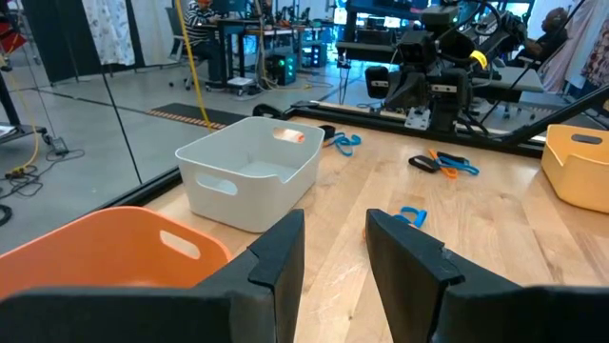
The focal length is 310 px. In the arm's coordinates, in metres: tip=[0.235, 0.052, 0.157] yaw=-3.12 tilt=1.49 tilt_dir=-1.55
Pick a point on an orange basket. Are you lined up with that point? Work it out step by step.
Orange basket: at (124, 247)
Where the gripper would land if lowered straight down: below the image
Gap right in the image ≈ -0.167 m
Gap up in the image ≈ 0.129 m
Image right, in the arm's axes = (cos(yaw), sin(yaw)) = (cos(-3.12), sin(-3.12)) = (-1.000, -0.022)
Image up, in the arm's axes = (-sin(yaw), cos(yaw)) = (0.022, -1.000)
Move = gap right × image right + gap up × image up = -0.167 × (-1.000, -0.022) + 0.129 × (0.022, -1.000) = (0.170, -0.125) m
New position = tip + move = (0.235, 0.052) + (0.170, -0.125) = (0.405, -0.073) m
Distance to move = √(0.170² + (-0.125)²) = 0.211 m
Lined up (within 0.02 m)? 0.211 ≥ 0.02, so no
